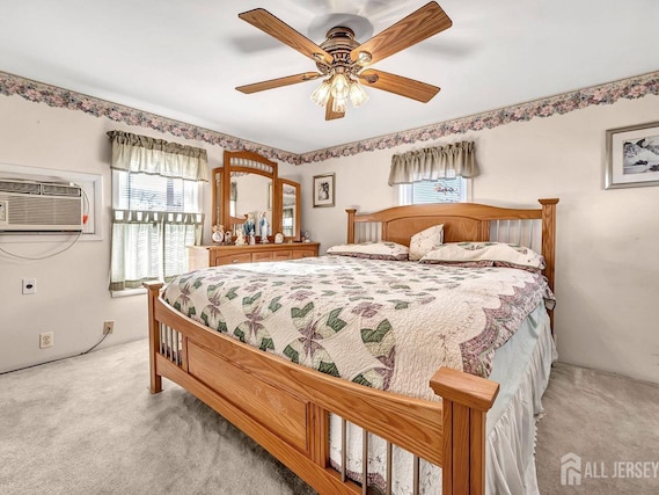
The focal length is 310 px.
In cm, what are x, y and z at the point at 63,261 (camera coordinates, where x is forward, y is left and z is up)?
(270, 232, -12)

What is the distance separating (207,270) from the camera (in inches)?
81.6

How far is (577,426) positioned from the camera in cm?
176

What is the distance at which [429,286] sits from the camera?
157cm

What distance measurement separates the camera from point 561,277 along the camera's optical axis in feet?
8.72

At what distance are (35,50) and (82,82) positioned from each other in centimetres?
44

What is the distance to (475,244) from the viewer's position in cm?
273

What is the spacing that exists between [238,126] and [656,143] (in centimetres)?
377

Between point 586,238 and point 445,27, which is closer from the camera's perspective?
point 445,27

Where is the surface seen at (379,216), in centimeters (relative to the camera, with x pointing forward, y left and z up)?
(375, -61, 38)

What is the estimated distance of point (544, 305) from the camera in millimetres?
2522

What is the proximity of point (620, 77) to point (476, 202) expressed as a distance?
1377 millimetres

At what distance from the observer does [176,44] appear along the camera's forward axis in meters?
1.99

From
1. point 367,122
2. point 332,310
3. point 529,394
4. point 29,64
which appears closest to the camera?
point 332,310

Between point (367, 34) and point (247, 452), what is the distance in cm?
244

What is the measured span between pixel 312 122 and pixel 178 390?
9.14ft

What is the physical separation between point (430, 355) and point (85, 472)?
170 centimetres

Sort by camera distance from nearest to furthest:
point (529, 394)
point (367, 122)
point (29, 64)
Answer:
point (529, 394), point (29, 64), point (367, 122)

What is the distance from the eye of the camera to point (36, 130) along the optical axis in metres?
2.55

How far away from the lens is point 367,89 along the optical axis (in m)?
2.61

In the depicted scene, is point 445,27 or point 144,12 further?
point 144,12

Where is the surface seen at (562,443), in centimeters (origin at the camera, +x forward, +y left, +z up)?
(163, -125, -105)

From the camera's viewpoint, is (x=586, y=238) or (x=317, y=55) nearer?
(x=317, y=55)
